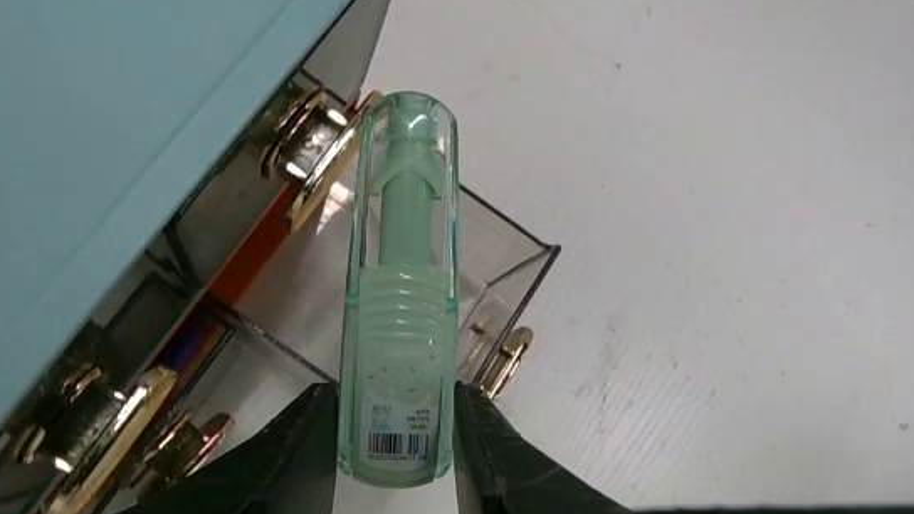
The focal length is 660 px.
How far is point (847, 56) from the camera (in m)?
0.35
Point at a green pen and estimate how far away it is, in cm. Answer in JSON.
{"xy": [400, 331], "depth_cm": 13.6}
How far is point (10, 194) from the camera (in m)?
0.11
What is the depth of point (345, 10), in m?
0.13
